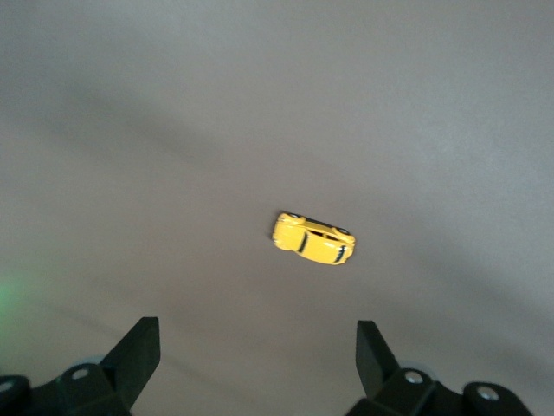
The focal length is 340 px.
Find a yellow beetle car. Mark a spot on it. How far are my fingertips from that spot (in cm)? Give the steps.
Where the fingertips would meet: at (258, 338), depth ≈ 16.4 cm
Yellow beetle car: at (324, 243), depth ≈ 41.7 cm
Forward = object depth − fingertip depth = 41.7 − 16.4 = 25.3 cm
Right of the fingertips ≈ 6.5 cm
Down from the fingertips ≈ -2.3 cm
Total distance = √(forward² + right² + down²) = √(25.3² + 6.5² + (-2.3)²) = 26.2 cm
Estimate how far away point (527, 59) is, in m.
0.371
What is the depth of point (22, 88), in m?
0.402
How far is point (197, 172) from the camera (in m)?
0.429
